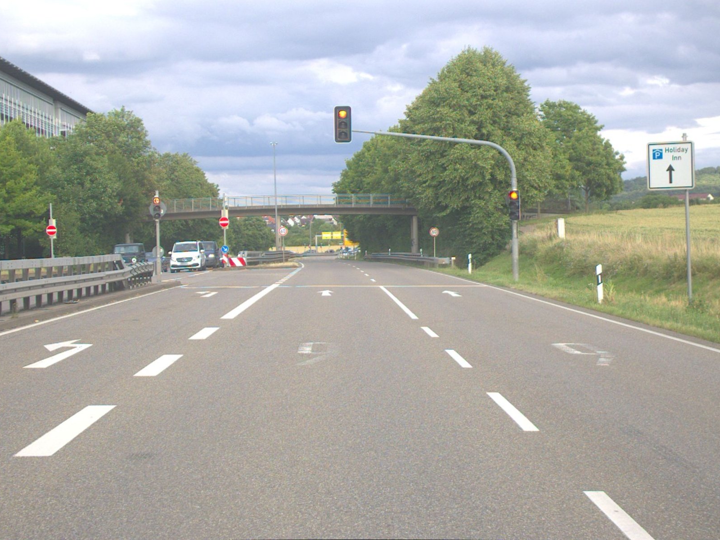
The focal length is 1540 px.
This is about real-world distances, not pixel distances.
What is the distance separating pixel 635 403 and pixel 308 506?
20.6 feet

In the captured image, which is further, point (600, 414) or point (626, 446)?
point (600, 414)

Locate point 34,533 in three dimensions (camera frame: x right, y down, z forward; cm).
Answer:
(-168, 135, 794)

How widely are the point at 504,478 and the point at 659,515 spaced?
151cm

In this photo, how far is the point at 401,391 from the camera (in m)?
15.2

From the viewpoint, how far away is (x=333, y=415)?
1316 centimetres

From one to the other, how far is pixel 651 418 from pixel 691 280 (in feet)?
106

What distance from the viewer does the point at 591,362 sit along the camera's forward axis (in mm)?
18895

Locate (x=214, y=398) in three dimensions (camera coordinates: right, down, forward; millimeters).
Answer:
(-1385, 1216, 14686)

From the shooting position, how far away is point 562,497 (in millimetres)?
9033

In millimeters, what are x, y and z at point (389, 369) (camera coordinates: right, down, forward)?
(341, 1140, 17807)

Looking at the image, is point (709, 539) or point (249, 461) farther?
point (249, 461)

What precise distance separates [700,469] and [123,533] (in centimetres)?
417

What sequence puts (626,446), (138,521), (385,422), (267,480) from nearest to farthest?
1. (138,521)
2. (267,480)
3. (626,446)
4. (385,422)

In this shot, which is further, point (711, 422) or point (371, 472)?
point (711, 422)

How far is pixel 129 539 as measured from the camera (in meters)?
7.78

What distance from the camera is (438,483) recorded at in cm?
960

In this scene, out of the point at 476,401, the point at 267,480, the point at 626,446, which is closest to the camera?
the point at 267,480

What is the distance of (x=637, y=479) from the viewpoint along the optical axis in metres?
9.76

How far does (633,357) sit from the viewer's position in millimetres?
19648

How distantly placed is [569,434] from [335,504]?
12.3 ft

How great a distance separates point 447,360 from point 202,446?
8.06m

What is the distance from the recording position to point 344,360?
1882 cm
